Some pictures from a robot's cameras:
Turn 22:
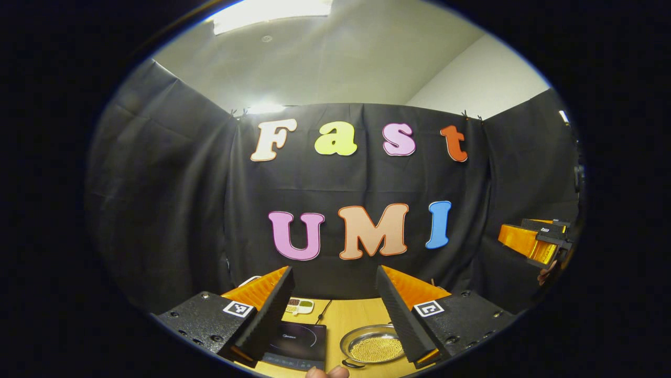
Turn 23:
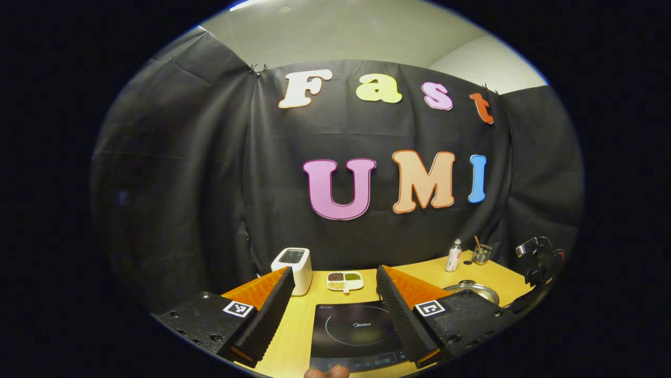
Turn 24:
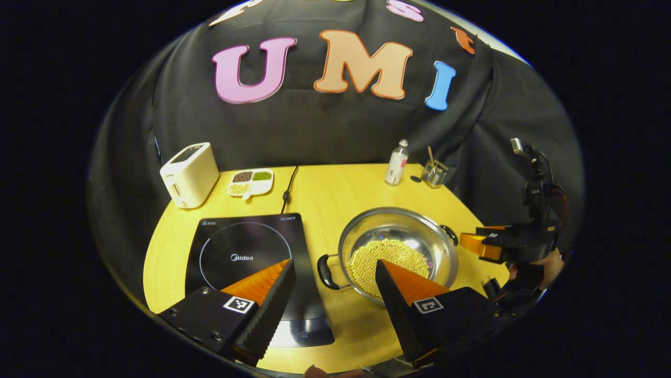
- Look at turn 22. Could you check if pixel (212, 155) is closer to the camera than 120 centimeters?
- Yes
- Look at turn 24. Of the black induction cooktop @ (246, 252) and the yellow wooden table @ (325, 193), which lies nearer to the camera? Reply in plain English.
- the black induction cooktop
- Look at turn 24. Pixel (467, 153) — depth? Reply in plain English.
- 70.6 centimeters.
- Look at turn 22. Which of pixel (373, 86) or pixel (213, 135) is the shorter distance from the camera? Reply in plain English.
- Pixel (213, 135) sits closer.
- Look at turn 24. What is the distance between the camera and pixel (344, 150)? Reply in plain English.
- Looks like 66.0 centimeters.
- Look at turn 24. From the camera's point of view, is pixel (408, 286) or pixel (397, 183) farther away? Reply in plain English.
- It would be pixel (397, 183).
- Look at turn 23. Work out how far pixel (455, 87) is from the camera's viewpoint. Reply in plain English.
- 60.5 centimeters from the camera.
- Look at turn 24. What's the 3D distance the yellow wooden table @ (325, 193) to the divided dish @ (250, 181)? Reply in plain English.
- 26.3 centimeters
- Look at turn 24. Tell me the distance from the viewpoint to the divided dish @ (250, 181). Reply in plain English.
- Estimated at 52.2 centimeters.
